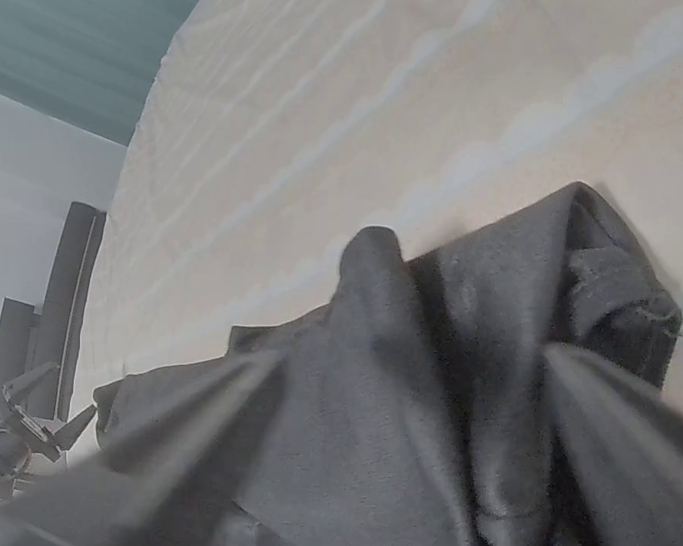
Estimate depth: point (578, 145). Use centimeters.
The camera is 10.9 centimeters from point (578, 145).
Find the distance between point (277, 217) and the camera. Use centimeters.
Approximately 25.8 centimeters.
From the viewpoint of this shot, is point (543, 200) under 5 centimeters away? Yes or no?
No
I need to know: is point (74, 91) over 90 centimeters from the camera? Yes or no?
Yes
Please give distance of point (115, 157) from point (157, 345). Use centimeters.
My estimate is 240.2 centimeters.
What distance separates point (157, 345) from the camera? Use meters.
It's 0.415 meters away.
